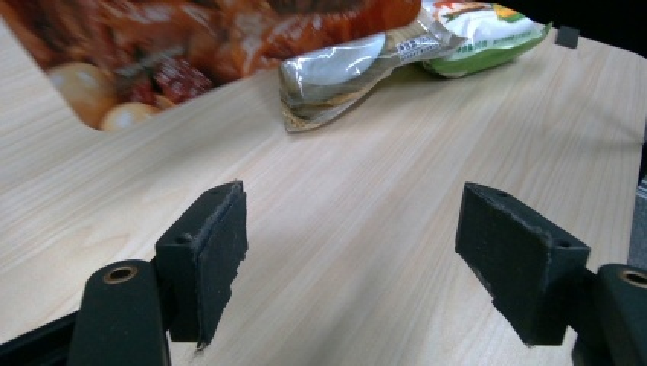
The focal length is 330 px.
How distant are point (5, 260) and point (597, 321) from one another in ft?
0.809

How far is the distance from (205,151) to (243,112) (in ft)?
0.156

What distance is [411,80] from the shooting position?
11.64 inches

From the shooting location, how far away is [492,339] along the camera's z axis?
0.162 m

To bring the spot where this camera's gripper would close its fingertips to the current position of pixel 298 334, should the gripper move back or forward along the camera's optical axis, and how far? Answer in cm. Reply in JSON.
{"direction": "forward", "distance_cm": 4.5}

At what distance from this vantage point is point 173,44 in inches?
5.96

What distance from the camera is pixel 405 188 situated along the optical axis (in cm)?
21.8

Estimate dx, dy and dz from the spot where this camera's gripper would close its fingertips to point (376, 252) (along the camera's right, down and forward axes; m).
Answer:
(0.020, 0.032, 0.074)

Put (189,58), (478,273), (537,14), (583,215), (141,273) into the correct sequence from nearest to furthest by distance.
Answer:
(141,273)
(478,273)
(189,58)
(583,215)
(537,14)

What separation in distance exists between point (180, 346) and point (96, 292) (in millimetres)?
107

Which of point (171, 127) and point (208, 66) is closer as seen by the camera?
point (208, 66)

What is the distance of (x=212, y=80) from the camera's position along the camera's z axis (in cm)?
17.0

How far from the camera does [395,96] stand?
279 millimetres

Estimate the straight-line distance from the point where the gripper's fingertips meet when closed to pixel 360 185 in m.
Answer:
0.105

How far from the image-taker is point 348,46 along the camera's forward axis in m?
0.250

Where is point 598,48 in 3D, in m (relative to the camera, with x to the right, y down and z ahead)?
(0.296, -0.146, 0.353)

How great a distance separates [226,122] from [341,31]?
111 mm

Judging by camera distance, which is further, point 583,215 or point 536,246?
point 583,215

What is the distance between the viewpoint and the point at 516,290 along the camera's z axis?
0.252 ft

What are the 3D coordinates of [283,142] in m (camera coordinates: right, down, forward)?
(-0.029, -0.029, 0.239)

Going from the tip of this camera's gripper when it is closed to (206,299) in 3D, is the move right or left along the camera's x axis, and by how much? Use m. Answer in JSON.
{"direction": "left", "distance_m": 0.035}

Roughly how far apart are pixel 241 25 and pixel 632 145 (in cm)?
30.0

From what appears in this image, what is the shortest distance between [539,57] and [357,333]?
33.4 cm

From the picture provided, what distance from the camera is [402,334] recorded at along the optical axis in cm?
16.1

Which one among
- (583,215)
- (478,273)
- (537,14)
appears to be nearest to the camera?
(478,273)

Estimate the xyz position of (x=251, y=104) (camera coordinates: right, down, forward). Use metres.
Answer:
(-0.058, -0.063, 0.263)

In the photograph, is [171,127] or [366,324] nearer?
[366,324]
